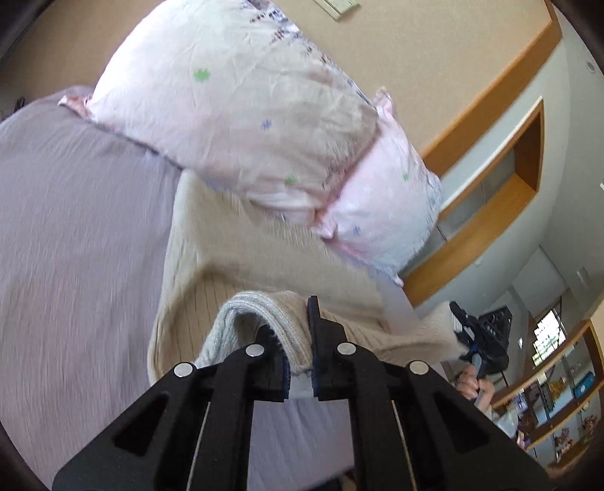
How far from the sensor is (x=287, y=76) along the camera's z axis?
0.311 m

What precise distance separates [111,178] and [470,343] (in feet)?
1.975

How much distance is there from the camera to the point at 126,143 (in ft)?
0.830

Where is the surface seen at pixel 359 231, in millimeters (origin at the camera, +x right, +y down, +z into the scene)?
(146, -37, 574)

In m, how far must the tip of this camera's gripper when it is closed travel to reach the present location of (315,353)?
0.049

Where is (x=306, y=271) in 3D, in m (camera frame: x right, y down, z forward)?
(0.009, 0.043, 0.393)

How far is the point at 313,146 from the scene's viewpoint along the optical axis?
0.405 meters

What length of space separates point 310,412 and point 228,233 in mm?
249

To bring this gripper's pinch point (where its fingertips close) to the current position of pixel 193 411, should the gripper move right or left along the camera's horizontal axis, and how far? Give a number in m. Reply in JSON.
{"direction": "left", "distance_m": 0.035}

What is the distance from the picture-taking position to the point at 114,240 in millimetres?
173

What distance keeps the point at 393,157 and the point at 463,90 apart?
443 millimetres

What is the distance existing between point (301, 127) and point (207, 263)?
0.281 m

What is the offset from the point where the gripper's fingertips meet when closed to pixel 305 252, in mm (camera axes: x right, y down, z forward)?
(9, -22, 311)

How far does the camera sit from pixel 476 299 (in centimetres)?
212.6

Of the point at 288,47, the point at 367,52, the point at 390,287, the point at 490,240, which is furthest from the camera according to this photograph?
the point at 490,240

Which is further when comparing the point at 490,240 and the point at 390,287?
the point at 490,240

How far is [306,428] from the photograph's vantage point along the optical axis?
0.181 meters

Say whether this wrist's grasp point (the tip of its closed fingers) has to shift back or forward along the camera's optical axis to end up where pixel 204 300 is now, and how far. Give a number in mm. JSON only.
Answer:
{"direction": "forward", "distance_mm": 80}

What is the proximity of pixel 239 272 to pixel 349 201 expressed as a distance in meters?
0.356

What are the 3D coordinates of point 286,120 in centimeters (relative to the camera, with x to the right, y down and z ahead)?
(-2.4, -20.9, 34.9)

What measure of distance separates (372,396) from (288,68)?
0.422 metres

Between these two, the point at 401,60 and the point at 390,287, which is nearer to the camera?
the point at 401,60

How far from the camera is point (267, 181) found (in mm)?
395

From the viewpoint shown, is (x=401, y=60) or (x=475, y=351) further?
(x=401, y=60)

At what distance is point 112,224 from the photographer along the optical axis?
178mm

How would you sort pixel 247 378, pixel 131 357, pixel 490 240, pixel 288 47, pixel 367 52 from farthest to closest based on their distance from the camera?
pixel 490 240, pixel 367 52, pixel 288 47, pixel 131 357, pixel 247 378

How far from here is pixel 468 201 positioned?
151.6 cm
